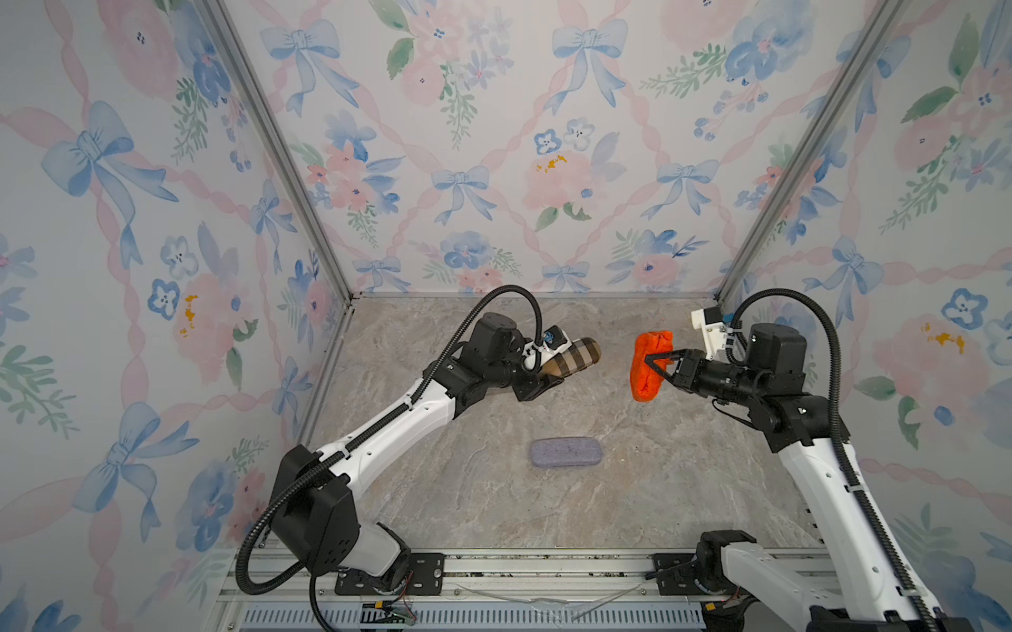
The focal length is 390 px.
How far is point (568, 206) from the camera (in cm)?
104.2
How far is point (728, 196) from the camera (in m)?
1.010
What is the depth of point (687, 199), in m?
1.022
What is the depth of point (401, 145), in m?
0.915
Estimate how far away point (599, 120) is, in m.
0.876
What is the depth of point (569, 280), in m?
1.235
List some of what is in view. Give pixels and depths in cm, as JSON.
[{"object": "purple fabric eyeglass case", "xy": [544, 452], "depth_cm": 88.5}, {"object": "aluminium base rail", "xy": [606, 591], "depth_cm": 74.7}]
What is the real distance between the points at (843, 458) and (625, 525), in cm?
47.0
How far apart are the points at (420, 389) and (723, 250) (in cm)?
101.0
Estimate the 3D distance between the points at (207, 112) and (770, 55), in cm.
106.8
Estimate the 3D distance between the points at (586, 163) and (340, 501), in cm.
87.8
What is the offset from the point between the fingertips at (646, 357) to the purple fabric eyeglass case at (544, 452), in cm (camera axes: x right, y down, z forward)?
-16.8, 22.3, 18.3
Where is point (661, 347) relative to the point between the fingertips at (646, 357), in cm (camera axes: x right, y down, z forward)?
1.9, -1.8, -2.0
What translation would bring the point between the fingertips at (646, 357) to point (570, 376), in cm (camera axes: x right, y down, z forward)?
-12.7, 4.1, 6.2
